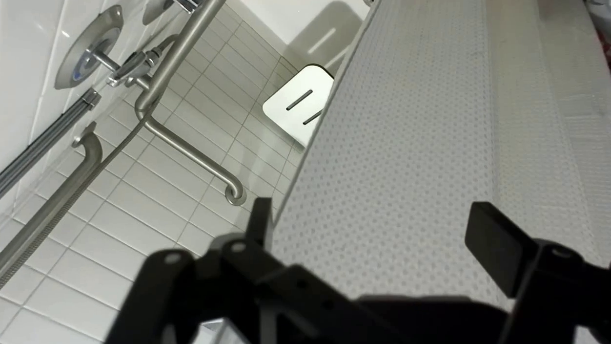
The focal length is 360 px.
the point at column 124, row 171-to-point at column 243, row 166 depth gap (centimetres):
28.2
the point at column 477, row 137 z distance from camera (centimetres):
33.9
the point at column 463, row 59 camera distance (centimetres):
41.5
